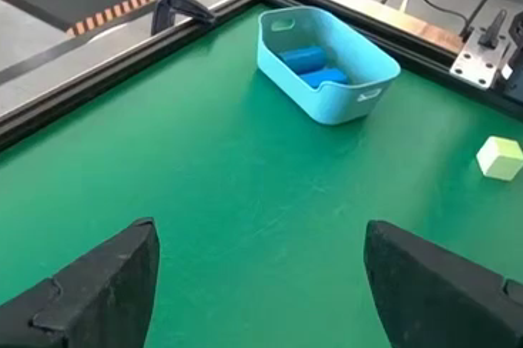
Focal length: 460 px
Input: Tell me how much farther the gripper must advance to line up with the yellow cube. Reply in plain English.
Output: The yellow cube is 335 millimeters ahead.
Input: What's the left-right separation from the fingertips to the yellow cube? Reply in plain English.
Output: Roughly 268 millimeters to the right for the yellow cube.
